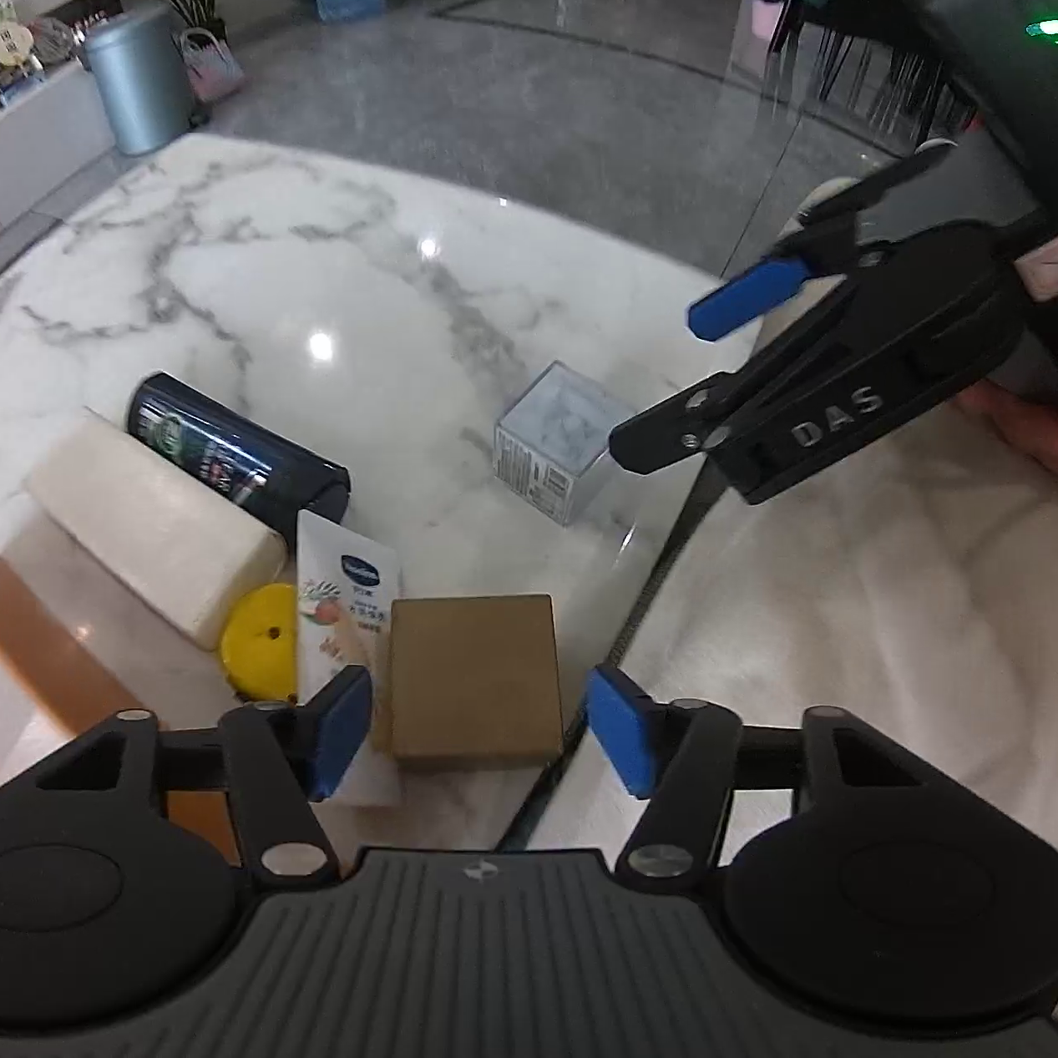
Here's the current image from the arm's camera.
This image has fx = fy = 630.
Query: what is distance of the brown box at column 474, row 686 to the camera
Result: 209 millimetres
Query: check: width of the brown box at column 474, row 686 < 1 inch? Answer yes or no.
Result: No
